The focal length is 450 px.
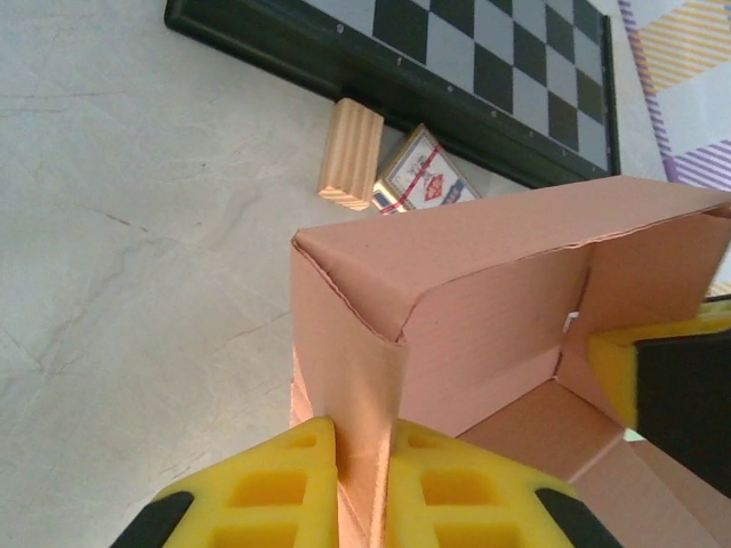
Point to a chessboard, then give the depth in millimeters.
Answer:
(480,56), 296 millimeters

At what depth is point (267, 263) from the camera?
23.5cm

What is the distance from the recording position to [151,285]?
0.202 metres

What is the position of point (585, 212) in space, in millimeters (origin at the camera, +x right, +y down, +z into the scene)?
(60, -17, 118)

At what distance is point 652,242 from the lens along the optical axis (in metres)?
0.164

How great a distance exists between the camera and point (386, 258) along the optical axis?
0.081m

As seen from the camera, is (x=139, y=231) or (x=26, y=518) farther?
(x=139, y=231)

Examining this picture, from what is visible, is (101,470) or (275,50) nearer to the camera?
(101,470)

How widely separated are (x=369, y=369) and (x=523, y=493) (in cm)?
2.9

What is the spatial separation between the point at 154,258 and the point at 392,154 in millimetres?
161

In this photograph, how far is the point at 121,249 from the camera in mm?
197

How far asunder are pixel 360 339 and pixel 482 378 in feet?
0.381

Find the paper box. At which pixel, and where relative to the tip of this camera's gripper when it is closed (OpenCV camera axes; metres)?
(491, 308), offset (0.047, -0.023, 0.069)

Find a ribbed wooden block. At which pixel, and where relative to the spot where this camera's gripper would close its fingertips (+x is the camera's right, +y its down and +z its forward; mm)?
(350, 154), offset (-6, -104, 164)

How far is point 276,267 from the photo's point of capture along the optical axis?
0.237m

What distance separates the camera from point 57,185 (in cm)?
18.7

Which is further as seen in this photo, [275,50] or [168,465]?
[275,50]

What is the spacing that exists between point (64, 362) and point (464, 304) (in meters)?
0.159

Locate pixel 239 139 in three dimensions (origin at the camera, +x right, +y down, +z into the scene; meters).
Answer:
(-0.063, -0.072, 0.236)

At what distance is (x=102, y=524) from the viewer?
17.8cm

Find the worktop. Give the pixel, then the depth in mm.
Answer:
[137,263], 200 mm
